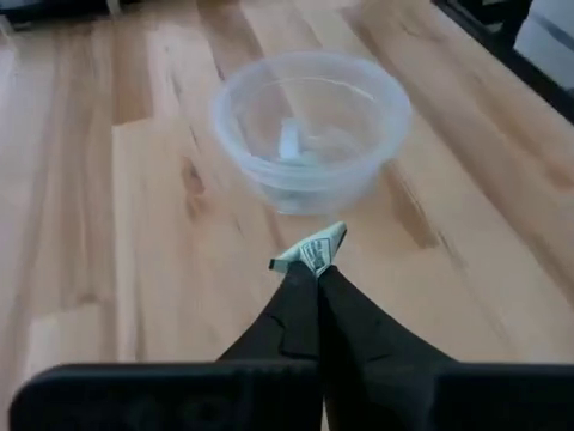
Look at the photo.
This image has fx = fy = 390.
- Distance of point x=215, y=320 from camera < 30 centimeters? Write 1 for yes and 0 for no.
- 1
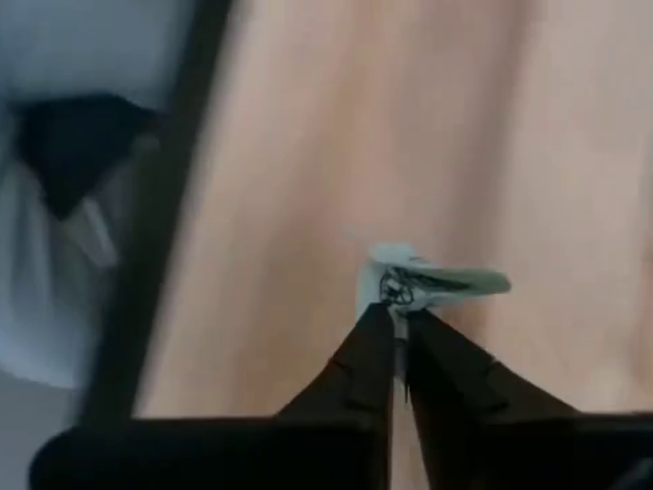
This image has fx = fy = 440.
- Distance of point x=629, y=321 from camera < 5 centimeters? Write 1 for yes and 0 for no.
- 0
